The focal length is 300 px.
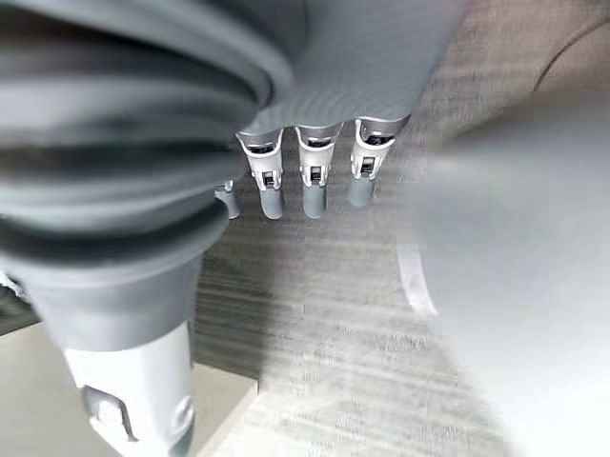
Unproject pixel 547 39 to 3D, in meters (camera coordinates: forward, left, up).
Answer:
(0.464, -0.402, 0.322)

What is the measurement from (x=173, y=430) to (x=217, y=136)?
6.7 centimetres

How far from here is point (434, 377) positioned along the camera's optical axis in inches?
26.02

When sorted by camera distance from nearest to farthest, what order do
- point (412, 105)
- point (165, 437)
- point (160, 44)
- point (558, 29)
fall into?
point (160, 44) < point (165, 437) < point (412, 105) < point (558, 29)

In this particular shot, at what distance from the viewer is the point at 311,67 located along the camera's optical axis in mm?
73

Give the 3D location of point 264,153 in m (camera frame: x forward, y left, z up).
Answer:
(0.146, 0.013, 0.044)

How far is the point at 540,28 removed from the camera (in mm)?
464

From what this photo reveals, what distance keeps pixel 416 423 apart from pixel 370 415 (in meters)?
0.11

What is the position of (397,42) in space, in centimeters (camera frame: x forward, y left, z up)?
(7.2, -2.5, 4.8)

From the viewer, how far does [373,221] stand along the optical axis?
63.8cm

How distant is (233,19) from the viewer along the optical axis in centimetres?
5.8

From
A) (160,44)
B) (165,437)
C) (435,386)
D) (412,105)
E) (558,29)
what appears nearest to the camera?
(160,44)

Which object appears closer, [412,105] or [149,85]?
[149,85]

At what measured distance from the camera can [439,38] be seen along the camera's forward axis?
0.250 ft

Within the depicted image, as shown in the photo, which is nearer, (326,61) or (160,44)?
(160,44)

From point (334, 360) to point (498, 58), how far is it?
69.4cm

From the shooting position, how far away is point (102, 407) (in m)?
0.06

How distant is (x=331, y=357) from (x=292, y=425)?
27.3cm

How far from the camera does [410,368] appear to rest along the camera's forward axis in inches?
26.77

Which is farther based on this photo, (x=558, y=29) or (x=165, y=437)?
(x=558, y=29)

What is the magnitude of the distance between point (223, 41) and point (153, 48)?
1.1cm

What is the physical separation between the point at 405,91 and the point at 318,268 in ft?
2.06

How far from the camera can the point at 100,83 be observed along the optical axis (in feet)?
0.13
